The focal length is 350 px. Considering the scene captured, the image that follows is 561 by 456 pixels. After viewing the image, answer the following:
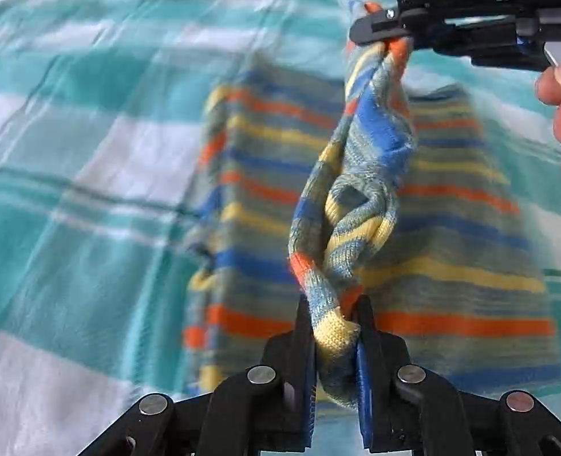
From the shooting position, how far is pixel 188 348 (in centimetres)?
14.4

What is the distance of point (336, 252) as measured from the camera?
119 millimetres

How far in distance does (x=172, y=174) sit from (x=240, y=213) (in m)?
0.056

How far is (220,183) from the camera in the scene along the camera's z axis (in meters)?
0.193

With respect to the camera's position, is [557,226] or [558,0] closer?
[558,0]

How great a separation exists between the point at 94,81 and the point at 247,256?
205 millimetres

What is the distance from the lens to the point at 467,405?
0.211 ft

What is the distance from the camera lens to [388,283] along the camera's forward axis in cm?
17.0

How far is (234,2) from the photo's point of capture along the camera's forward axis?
38.6cm

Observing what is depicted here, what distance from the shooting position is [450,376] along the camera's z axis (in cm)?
14.4

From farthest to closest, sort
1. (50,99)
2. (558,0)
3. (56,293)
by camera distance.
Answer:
(50,99) > (56,293) > (558,0)

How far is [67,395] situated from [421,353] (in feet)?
0.539

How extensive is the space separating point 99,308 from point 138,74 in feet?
0.638

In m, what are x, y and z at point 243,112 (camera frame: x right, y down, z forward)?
(-0.027, -0.077, 0.229)

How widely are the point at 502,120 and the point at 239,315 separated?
0.337 m

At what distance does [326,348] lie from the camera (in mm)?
93

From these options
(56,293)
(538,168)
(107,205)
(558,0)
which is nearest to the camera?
(558,0)

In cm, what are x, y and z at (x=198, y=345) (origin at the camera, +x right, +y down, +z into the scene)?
(-3.6, 5.0, 14.2)

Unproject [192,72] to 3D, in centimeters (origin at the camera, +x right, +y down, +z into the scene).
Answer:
(-7.6, -12.6, 26.4)

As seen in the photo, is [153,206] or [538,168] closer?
[153,206]

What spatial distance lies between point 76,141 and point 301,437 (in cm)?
22.4

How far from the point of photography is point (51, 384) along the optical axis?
12.2cm
